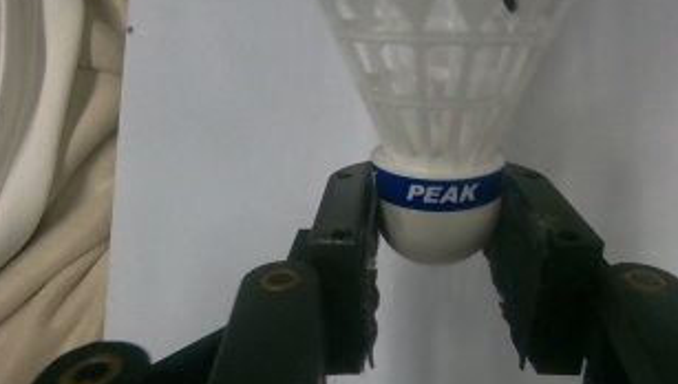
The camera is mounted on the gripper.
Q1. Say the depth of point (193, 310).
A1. 17.0 centimetres

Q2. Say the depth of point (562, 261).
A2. 6.5 centimetres

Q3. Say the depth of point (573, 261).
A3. 6.5 centimetres

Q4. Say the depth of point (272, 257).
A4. 17.0 centimetres

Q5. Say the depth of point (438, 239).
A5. 7.4 centimetres

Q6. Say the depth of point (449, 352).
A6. 16.8 centimetres

